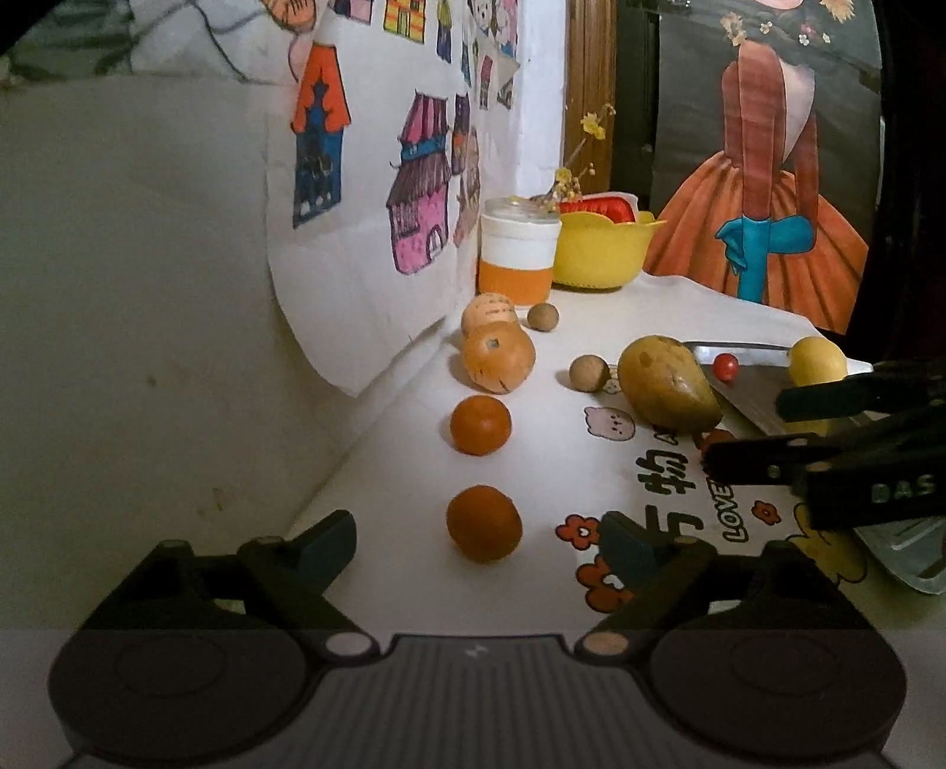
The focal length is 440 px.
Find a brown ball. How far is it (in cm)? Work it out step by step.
Pixel: (589, 372)
Endpoints: (587, 354), (591, 391)
Apparent size = √((591 - 587)² + (391 - 354)²) = 37 px
Actual size ≈ 2.5 cm
Depth = focal length × actual size / apparent size = 440 × 2.5 / 37 = 29.7 cm
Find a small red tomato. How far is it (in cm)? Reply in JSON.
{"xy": [727, 364], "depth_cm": 32.0}
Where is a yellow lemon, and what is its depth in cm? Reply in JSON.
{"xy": [816, 361], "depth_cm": 29.0}
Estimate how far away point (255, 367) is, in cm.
14.5
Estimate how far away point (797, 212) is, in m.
0.702
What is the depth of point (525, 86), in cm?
54.5
